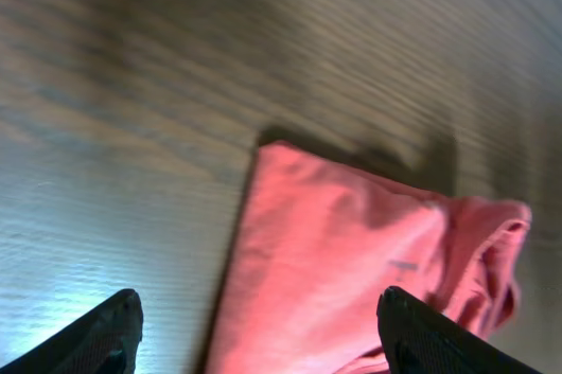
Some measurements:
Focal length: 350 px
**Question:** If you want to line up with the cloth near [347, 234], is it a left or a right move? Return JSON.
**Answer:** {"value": "right"}

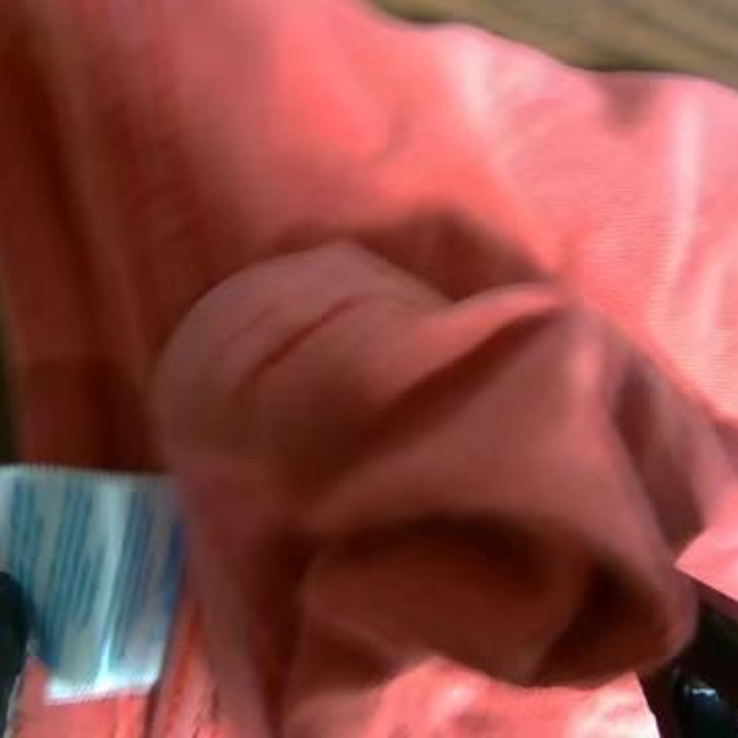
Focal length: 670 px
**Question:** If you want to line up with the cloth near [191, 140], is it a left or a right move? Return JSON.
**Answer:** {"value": "left"}

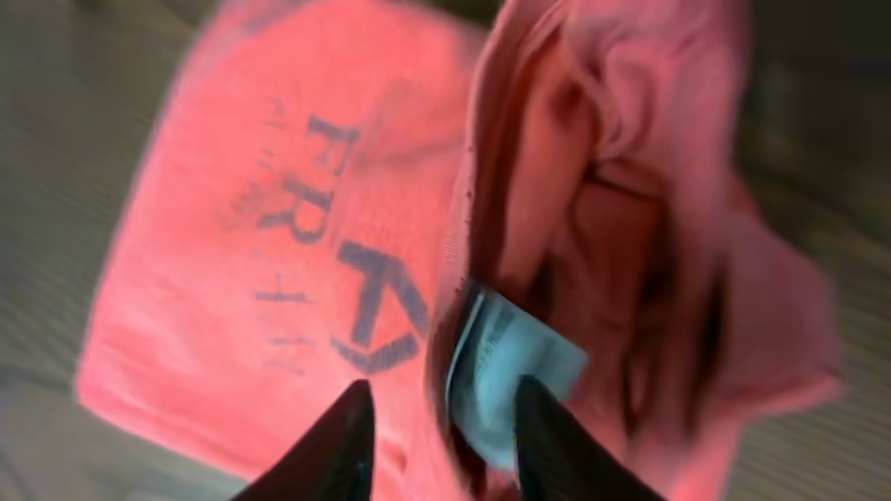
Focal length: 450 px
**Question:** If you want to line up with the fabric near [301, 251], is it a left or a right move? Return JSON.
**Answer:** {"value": "left"}

